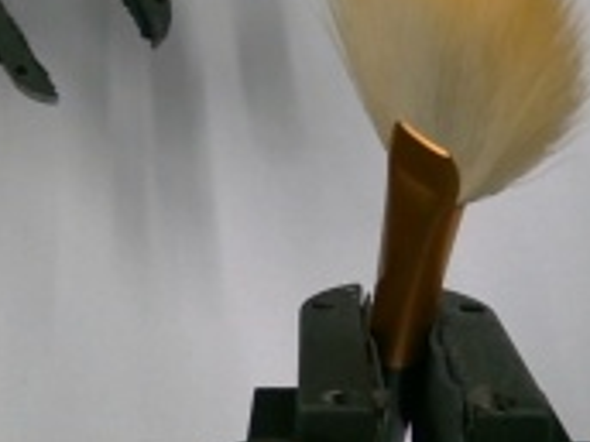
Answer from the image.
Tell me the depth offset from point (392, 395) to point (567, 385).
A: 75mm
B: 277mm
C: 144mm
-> C
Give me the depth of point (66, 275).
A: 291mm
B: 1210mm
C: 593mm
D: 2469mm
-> A
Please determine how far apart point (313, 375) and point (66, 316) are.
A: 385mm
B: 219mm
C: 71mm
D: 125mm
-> B
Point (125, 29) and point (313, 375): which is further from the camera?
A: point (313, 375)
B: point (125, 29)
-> B
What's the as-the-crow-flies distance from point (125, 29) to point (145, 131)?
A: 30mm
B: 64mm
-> B
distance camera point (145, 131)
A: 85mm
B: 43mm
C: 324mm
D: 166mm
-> C
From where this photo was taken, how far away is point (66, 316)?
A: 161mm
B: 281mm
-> B
